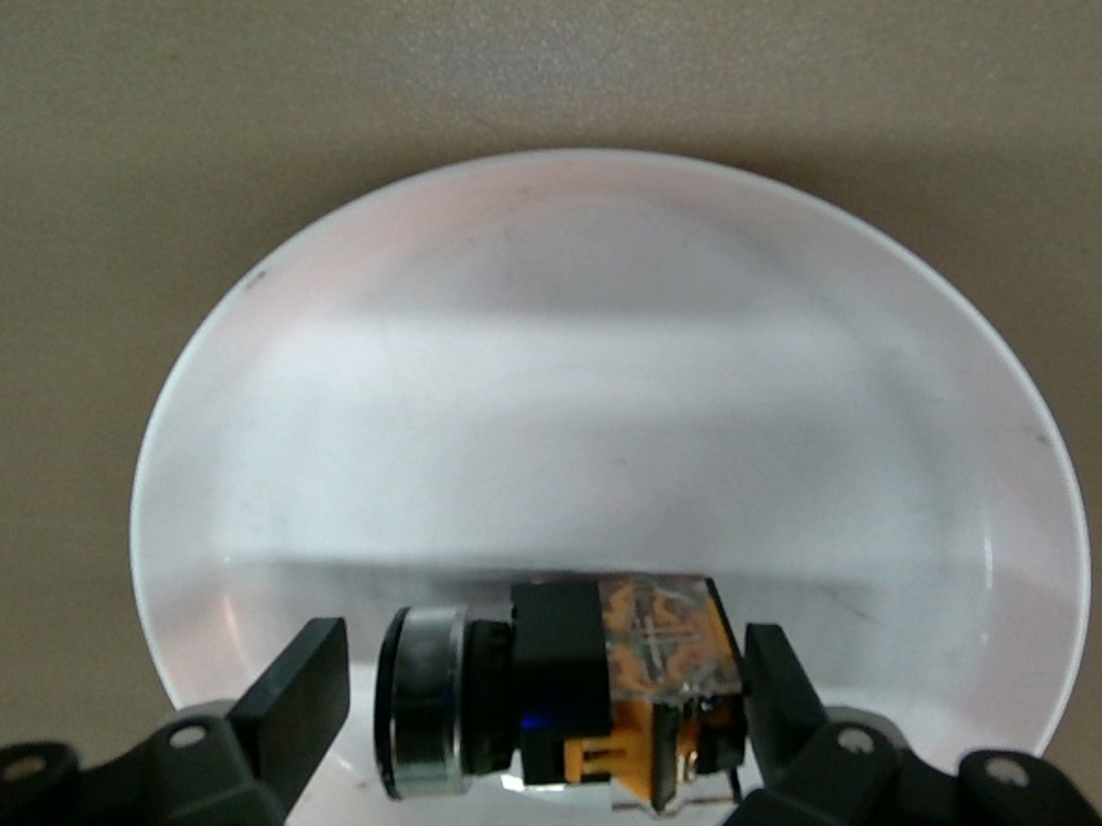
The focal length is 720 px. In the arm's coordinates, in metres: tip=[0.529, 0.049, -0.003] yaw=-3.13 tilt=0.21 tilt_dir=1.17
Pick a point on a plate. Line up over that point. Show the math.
Plate: pixel (548, 361)
Going straight down, the gripper lands at: (552, 644)
Gap right in the picture ≈ 0.001 m
Gap up in the picture ≈ 0.067 m
Picture right, in the arm's axes = (cos(yaw), sin(yaw)) = (cos(-3.13), sin(-3.13)) = (-1.000, -0.012)
Picture up, in the arm's axes = (-sin(yaw), cos(yaw)) = (0.012, -1.000)
Move = gap right · picture right + gap up · picture up = 0.001 · (-1.000, -0.012) + 0.067 · (0.012, -1.000) = (0.000, -0.067) m
Target = tip + move = (0.529, 0.049) + (0.000, -0.067) = (0.529, -0.018) m
Length of the move = √(0.000² + (-0.067)²) = 0.067 m
Lined up before the move (within 0.02 m)? 0.067 ≥ 0.02, so no
